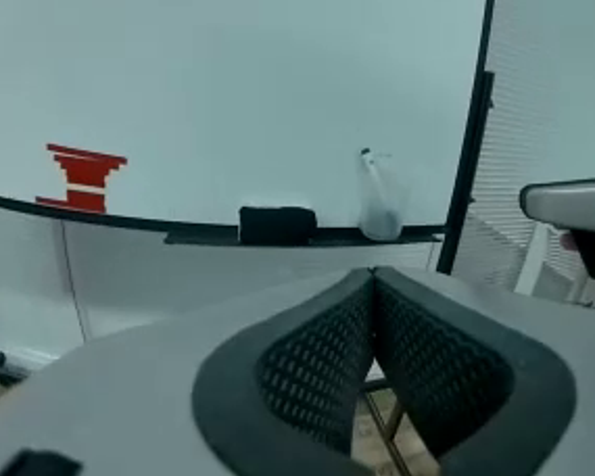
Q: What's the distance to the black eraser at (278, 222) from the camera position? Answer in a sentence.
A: The camera is 50.5 centimeters from the black eraser at (278, 222).
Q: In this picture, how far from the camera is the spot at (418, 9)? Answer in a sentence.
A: It's 39.4 centimeters away.
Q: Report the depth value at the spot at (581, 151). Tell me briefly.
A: Somewhere near 97.0 centimeters.
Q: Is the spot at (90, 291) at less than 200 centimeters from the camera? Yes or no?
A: yes
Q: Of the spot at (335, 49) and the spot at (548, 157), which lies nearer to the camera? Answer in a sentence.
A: That would be the spot at (335, 49).
